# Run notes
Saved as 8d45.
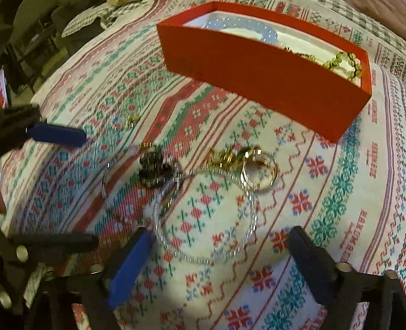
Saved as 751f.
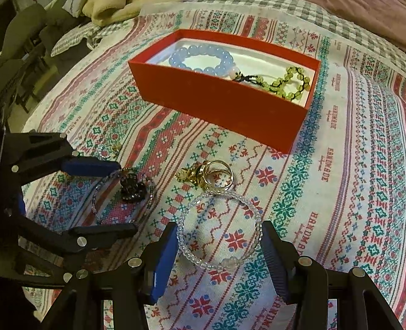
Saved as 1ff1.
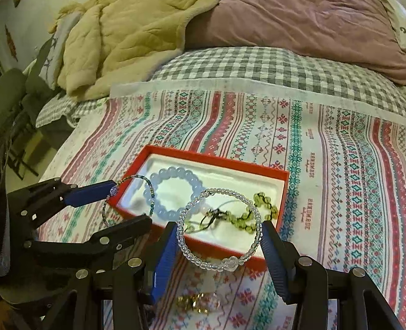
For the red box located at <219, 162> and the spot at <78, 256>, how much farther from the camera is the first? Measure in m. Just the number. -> 0.112
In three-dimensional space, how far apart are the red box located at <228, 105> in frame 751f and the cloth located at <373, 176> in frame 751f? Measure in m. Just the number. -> 0.155
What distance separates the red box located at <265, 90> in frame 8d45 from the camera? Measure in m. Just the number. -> 0.129
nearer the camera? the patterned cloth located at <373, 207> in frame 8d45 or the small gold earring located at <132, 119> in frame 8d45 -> patterned cloth
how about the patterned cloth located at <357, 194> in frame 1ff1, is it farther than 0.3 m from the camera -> No
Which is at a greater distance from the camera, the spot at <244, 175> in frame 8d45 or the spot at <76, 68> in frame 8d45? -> spot at <76, 68> in frame 8d45
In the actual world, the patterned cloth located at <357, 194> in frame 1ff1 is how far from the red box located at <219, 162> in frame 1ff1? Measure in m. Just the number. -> 0.184
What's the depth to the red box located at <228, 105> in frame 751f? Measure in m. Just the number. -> 0.148
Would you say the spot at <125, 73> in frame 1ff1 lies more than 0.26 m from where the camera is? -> Yes
